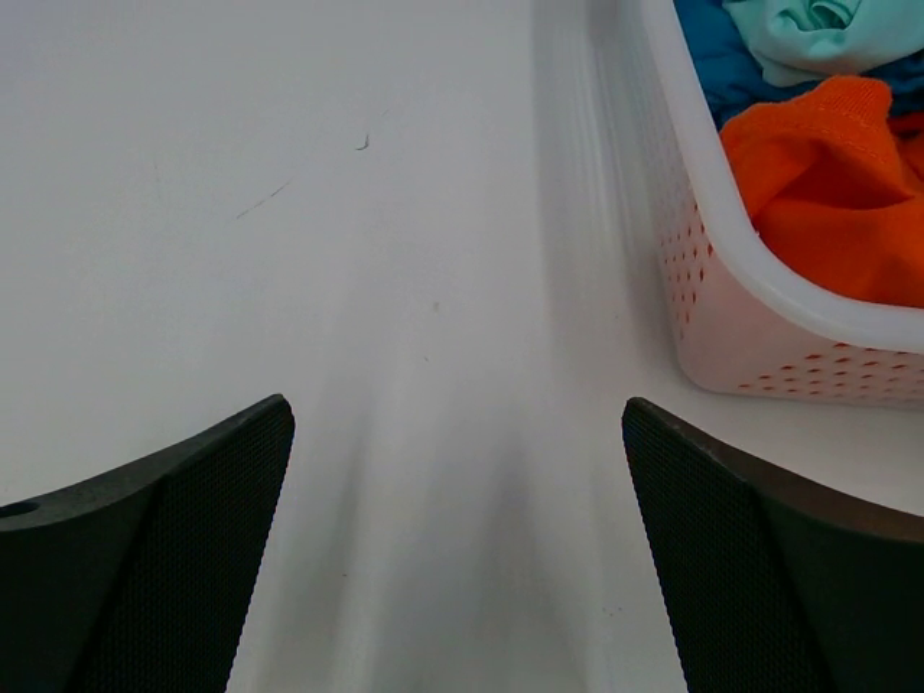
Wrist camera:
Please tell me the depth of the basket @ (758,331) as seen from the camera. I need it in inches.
7.1 inches.
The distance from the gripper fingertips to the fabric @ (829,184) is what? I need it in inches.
5.1 inches.
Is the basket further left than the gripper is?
No.
